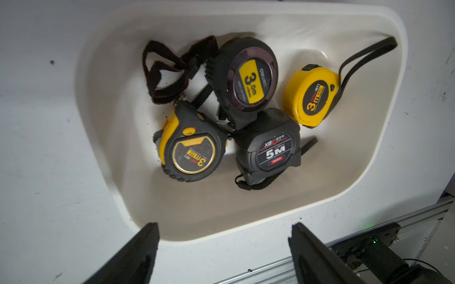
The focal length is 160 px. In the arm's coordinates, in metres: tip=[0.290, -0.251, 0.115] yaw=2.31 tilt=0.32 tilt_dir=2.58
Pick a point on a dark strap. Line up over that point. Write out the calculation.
Dark strap: at (381, 47)
Spot straight below the gripper: (204, 168)
Offset right in the picture ≈ 0.144 m
Offset up in the picture ≈ 0.097 m
Picture right, in the arm's axes = (cos(yaw), sin(yaw)) = (cos(2.31), sin(2.31)) = (-0.674, 0.739)
Picture up, in the arm's axes = (-sin(yaw), cos(yaw)) = (-0.739, -0.674)
Move = offset right × picture right + offset up × picture up = 0.144 × (-0.674, 0.739) + 0.097 × (-0.739, -0.674) = (-0.169, 0.041) m
New position = tip + move = (0.290, -0.251) + (-0.169, 0.041) = (0.121, -0.210) m
Length of the move = √((-0.169)² + 0.041²) = 0.174 m
Already lined up (within 0.02 m)? 0.174 ≥ 0.02, so no
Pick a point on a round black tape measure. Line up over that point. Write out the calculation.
Round black tape measure: at (190, 141)
Spot straight below the gripper: (204, 168)
Offset right in the picture ≈ -0.011 m
Offset up in the picture ≈ 0.028 m
Picture right, in the arm's axes = (cos(yaw), sin(yaw)) = (cos(2.31), sin(2.31)) = (-0.674, 0.739)
Picture up, in the arm's axes = (-sin(yaw), cos(yaw)) = (-0.739, -0.674)
Move = offset right × picture right + offset up × picture up = -0.011 × (-0.674, 0.739) + 0.028 × (-0.739, -0.674) = (-0.013, -0.027) m
New position = tip + move = (0.290, -0.251) + (-0.013, -0.027) = (0.277, -0.278) m
Length of the move = √((-0.013)² + (-0.027)²) = 0.030 m
Already lined up (within 0.02 m)? 0.030 ≥ 0.02, so no
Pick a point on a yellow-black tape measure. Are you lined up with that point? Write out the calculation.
Yellow-black tape measure: at (315, 88)
Spot straight below the gripper: (204, 168)
Offset right in the picture ≈ 0.117 m
Offset up in the picture ≈ 0.066 m
Picture right, in the arm's axes = (cos(yaw), sin(yaw)) = (cos(2.31), sin(2.31)) = (-0.674, 0.739)
Picture up, in the arm's axes = (-sin(yaw), cos(yaw)) = (-0.739, -0.674)
Move = offset right × picture right + offset up × picture up = 0.117 × (-0.674, 0.739) + 0.066 × (-0.739, -0.674) = (-0.128, 0.042) m
New position = tip + move = (0.290, -0.251) + (-0.128, 0.042) = (0.162, -0.209) m
Length of the move = √((-0.128)² + 0.042²) = 0.135 m
Lined up (within 0.02 m)? 0.135 ≥ 0.02, so no
